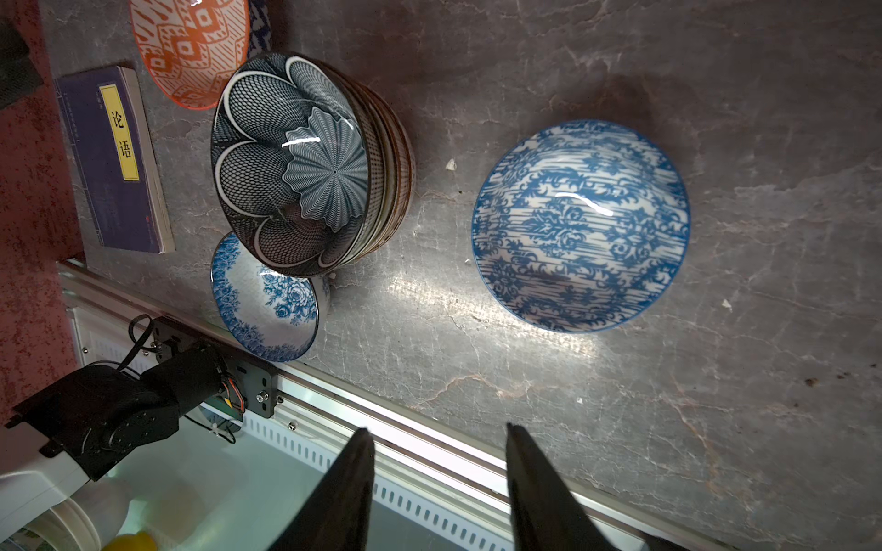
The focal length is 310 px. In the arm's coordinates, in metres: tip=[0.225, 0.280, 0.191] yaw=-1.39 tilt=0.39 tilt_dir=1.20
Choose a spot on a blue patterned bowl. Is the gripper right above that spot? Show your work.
Blue patterned bowl: pixel (580, 222)
Going straight down, the gripper lands at: (498, 304)
Gap right in the picture ≈ 0.048 m
Gap up in the picture ≈ 0.047 m
Picture right, in the arm's axes = (cos(yaw), sin(yaw)) = (cos(-1.39), sin(-1.39)) = (0.180, -0.984)
Picture up, in the arm's axes = (-sin(yaw), cos(yaw)) = (0.984, 0.180)
Move = gap right · picture right + gap up · picture up = 0.048 · (0.180, -0.984) + 0.047 · (0.984, 0.180) = (0.055, -0.039) m
New position = tip + move = (0.225, 0.280) + (0.055, -0.039) = (0.280, 0.241) m
Length of the move = √(0.055² + (-0.039)²) = 0.067 m
Lined up (within 0.02 m)? 0.067 ≥ 0.02, so no
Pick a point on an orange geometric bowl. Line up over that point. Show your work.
Orange geometric bowl: pixel (197, 39)
Going straight down, the gripper lands at: (498, 304)
Gap right in the picture ≈ -0.279 m
Gap up in the picture ≈ 0.184 m
Picture right, in the arm's axes = (cos(yaw), sin(yaw)) = (cos(-1.39), sin(-1.39)) = (0.180, -0.984)
Picture up, in the arm's axes = (-sin(yaw), cos(yaw)) = (0.984, 0.180)
Move = gap right · picture right + gap up · picture up = -0.279 · (0.180, -0.984) + 0.184 · (0.984, 0.180) = (0.131, 0.308) m
New position = tip + move = (0.225, 0.280) + (0.131, 0.308) = (0.356, 0.588) m
Length of the move = √(0.131² + 0.308²) = 0.335 m
Lined up to begin with (within 0.02 m)? 0.335 ≥ 0.02, so no
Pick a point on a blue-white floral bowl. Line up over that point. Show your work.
Blue-white floral bowl: pixel (274, 306)
Going straight down, the gripper lands at: (498, 304)
Gap right in the picture ≈ -0.236 m
Gap up in the picture ≈ -0.047 m
Picture right, in the arm's axes = (cos(yaw), sin(yaw)) = (cos(-1.39), sin(-1.39)) = (0.180, -0.984)
Picture up, in the arm's axes = (-sin(yaw), cos(yaw)) = (0.984, 0.180)
Move = gap right · picture right + gap up · picture up = -0.236 · (0.180, -0.984) + (-0.047) · (0.984, 0.180) = (-0.089, 0.224) m
New position = tip + move = (0.225, 0.280) + (-0.089, 0.224) = (0.136, 0.504) m
Length of the move = √((-0.089)² + 0.224²) = 0.241 m
Lined up to begin with (within 0.02 m)? 0.241 ≥ 0.02, so no
